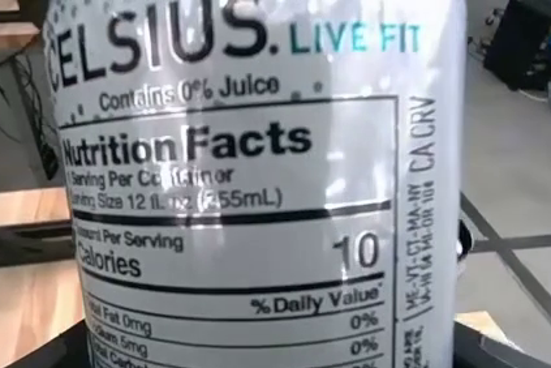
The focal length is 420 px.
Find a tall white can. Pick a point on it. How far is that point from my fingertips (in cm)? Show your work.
Where the fingertips would meet: at (265, 303), depth ≈ 10.9 cm
Tall white can: at (258, 116), depth ≈ 4.7 cm
Forward = object depth - fingertip depth = 4.7 - 10.9 = -6.2 cm
Right of the fingertips ≈ -0.7 cm
Down from the fingertips ≈ -3.1 cm
Distance = √(forward² + right² + down²) = √((-6.2)² + (-0.7)² + (-3.1)²) = 7.0 cm
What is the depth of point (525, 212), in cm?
201.1
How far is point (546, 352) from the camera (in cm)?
146.4
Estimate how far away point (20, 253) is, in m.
0.62
